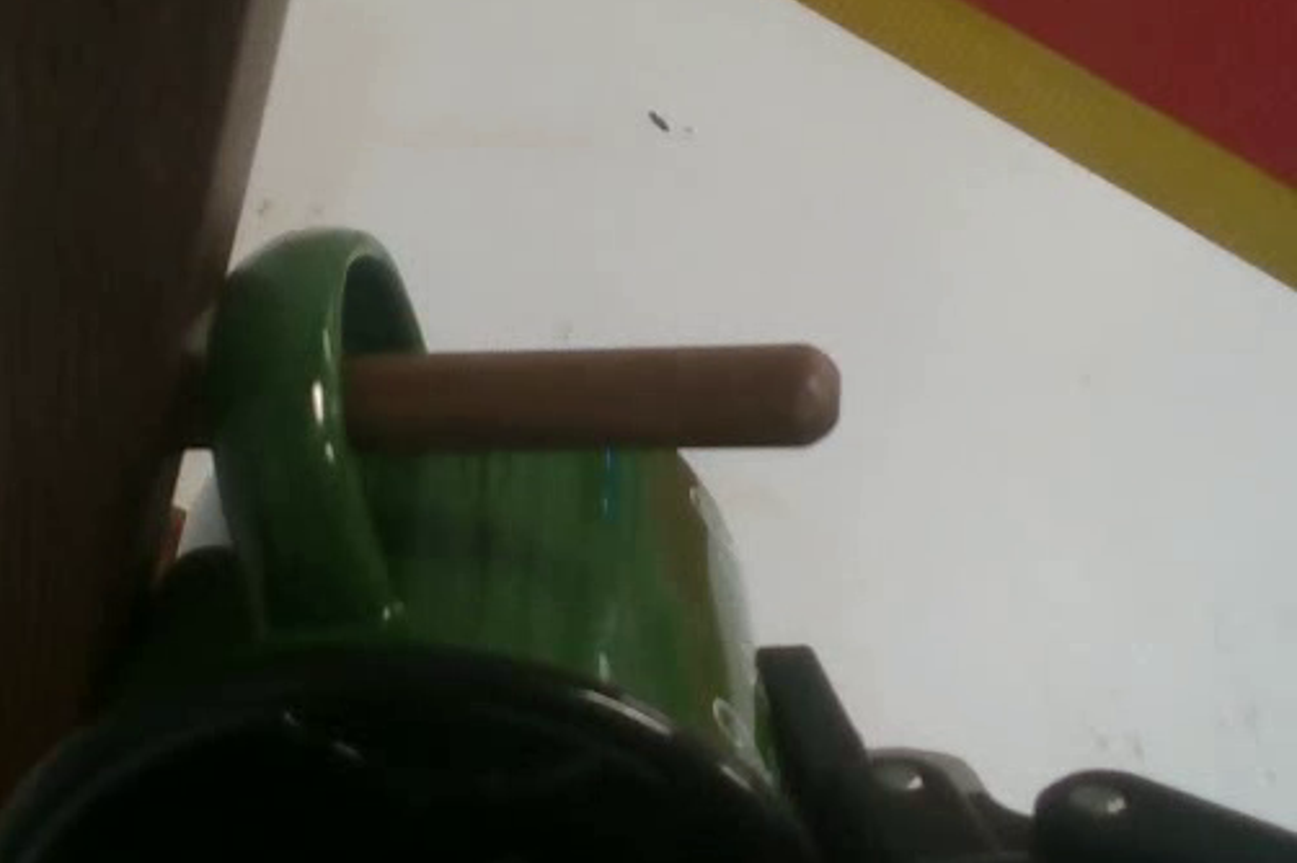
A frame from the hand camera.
the low round peg len (inches):
1.8
the low round peg depth estimate (inches):
5.5
